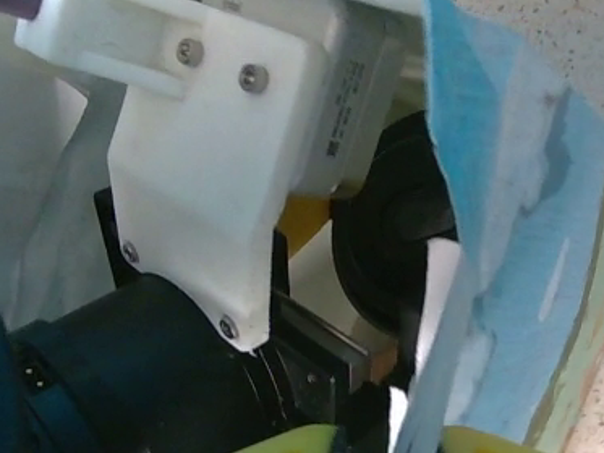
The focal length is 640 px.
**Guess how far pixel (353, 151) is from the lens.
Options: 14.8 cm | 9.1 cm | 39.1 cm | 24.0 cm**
14.8 cm

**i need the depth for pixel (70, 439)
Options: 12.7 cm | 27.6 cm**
12.7 cm

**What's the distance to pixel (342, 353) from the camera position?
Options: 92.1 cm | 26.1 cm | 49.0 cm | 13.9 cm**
13.9 cm

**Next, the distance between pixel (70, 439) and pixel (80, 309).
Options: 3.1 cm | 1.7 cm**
3.1 cm

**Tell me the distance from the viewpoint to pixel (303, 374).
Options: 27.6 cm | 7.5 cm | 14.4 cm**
14.4 cm

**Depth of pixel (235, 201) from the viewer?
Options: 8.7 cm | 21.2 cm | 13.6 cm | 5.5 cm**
13.6 cm

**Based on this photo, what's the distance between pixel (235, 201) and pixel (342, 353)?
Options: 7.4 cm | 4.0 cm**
4.0 cm

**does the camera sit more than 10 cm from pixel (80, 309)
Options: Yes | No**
Yes

